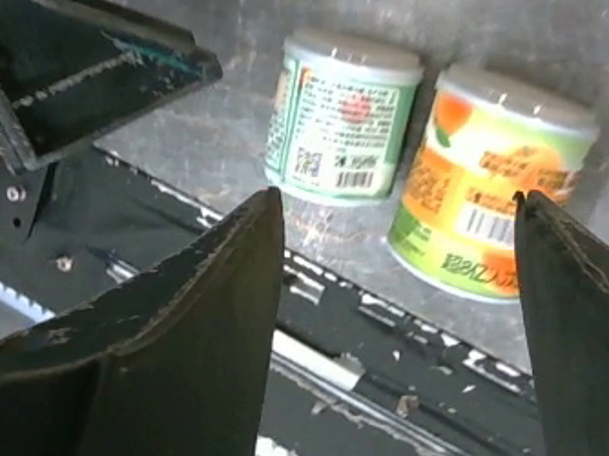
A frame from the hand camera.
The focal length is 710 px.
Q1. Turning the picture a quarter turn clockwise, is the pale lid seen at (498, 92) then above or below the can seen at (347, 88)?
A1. below

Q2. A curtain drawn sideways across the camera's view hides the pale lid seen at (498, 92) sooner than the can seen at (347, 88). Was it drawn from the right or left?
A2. right

